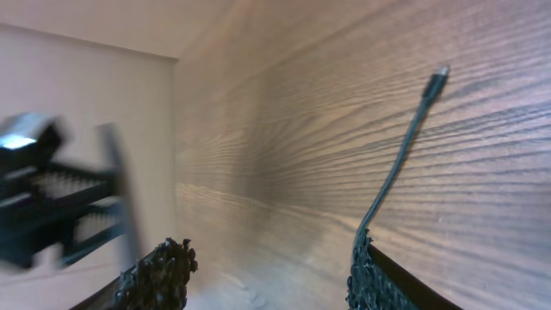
### how about pixel 102,88, is it farther than 100 centimeters from the camera
No.

### how about pixel 466,146, is it farther than 10 centimeters from the camera
Yes.

### how about pixel 287,159, is it farther than 60 centimeters from the camera
No.

### how about pixel 39,72, is it farther than 100 centimeters from the camera
No.

### how about pixel 535,279, is it farther than 10 centimeters from the camera
Yes.

### how about pixel 506,282, is it farther than 40 centimeters from the camera
No.

### If I'm looking through this camera, how far away is pixel 363,24? Tell me briefly.
Measured from the camera, pixel 363,24 is 29.0 centimeters away.

